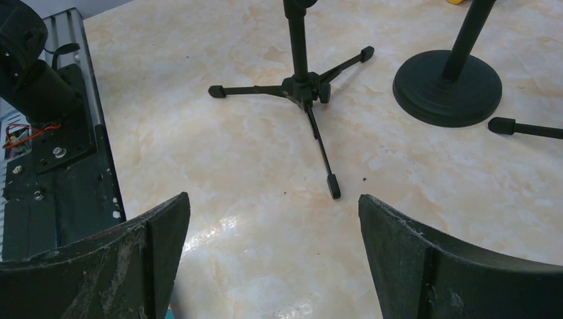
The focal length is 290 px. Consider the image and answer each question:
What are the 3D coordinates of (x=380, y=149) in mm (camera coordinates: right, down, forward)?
(102, -13, 296)

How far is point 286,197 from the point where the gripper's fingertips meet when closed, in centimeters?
13.2

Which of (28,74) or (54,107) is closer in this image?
(28,74)

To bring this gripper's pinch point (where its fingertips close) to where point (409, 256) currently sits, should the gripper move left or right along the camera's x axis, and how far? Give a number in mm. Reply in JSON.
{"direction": "right", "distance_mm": 45}

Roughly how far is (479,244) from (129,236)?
258mm

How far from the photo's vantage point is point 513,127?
0.27m

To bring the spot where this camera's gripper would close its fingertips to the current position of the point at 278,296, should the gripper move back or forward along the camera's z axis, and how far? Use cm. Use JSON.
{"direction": "forward", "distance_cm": 8.4}

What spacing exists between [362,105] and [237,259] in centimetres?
21.6

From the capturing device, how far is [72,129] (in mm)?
358

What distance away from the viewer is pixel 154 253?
10.4 cm

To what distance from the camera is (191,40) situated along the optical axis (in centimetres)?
45.0

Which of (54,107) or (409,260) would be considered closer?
(409,260)

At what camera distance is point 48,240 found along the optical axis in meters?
0.28

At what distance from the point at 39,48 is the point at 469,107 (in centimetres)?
47.0

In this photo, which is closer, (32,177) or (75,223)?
(75,223)

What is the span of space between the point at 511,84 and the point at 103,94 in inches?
20.50

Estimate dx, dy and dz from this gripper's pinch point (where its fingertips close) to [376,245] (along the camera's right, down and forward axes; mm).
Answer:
(44, 15, -27)

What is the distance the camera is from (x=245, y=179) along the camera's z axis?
0.977 feet

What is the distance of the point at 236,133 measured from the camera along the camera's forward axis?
0.33 metres

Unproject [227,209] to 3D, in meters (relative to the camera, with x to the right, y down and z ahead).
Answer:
(-0.053, 0.047, 0.282)

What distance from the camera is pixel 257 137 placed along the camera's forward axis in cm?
32.6

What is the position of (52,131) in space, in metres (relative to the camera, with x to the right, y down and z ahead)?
(-0.290, -0.037, 0.360)

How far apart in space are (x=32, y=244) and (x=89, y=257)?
292 mm

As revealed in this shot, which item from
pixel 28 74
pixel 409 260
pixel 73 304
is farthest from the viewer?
pixel 28 74

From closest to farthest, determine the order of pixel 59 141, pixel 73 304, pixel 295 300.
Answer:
pixel 73 304 → pixel 295 300 → pixel 59 141

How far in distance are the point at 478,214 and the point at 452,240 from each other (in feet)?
0.65

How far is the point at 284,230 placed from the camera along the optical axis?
26.2 centimetres
